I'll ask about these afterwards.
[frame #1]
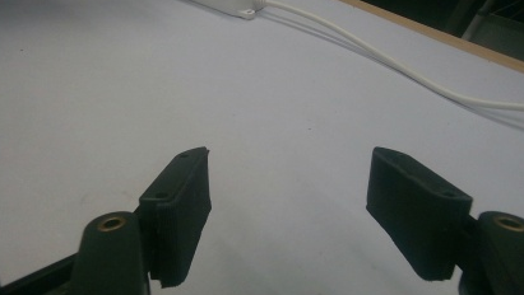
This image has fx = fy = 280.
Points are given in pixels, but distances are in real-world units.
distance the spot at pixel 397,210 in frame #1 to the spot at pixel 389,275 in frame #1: 8.5 centimeters
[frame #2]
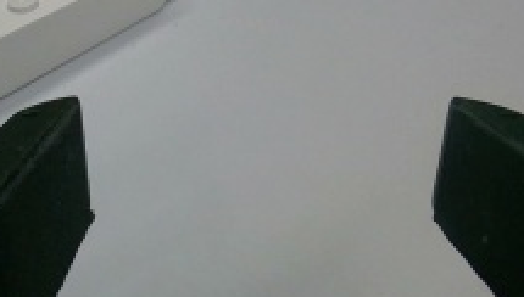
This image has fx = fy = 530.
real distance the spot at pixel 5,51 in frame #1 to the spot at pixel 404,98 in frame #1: 38.3 centimeters
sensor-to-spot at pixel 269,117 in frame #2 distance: 25.8 centimeters
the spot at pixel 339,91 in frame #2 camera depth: 27.6 centimeters
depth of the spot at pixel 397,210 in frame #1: 8.5 centimeters
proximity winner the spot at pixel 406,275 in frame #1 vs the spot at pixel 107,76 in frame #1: the spot at pixel 406,275 in frame #1
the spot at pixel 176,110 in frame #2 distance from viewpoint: 25.6 centimeters
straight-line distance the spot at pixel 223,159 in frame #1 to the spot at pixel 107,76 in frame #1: 14.4 centimeters
